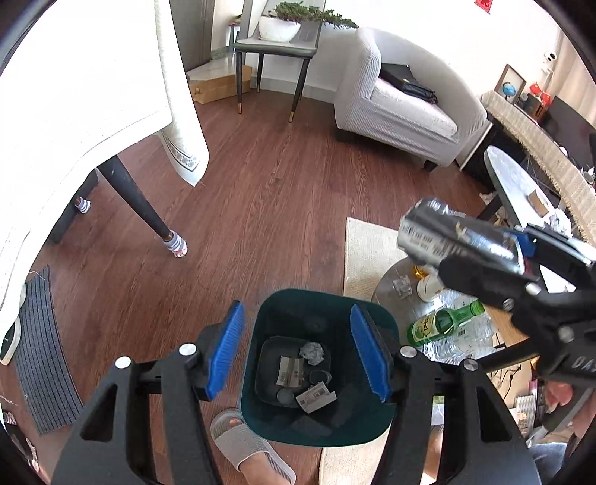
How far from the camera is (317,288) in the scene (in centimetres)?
64.3

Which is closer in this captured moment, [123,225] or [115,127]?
[115,127]

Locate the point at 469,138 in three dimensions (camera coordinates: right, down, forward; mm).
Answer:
(881, -551, 817)

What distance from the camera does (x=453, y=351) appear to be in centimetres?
36.3

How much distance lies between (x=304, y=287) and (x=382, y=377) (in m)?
0.57

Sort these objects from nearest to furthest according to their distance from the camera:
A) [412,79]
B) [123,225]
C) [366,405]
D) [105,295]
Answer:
[366,405] → [105,295] → [123,225] → [412,79]

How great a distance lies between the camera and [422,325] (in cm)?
41.8

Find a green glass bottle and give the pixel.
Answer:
[443,325]

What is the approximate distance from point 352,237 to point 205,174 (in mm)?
597

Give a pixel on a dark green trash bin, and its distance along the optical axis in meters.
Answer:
(320, 310), 0.388 meters

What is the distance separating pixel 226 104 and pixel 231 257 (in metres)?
1.06

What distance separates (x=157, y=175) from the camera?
0.77m

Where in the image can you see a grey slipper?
(250, 444)

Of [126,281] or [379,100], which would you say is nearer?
[126,281]

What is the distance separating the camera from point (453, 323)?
36.1cm

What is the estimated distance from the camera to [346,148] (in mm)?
1064

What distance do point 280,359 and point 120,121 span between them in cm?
56.2

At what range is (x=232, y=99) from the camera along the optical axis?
1206 mm

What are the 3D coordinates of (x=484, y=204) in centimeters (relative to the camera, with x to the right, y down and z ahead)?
(128.2, -29.1, 114.6)

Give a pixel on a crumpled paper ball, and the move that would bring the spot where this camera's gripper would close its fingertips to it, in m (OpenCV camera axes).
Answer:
[312,353], offset (0.040, 0.220, 0.382)

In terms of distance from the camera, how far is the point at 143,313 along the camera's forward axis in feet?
1.66

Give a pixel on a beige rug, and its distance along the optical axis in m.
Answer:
(367, 242), 0.759 m
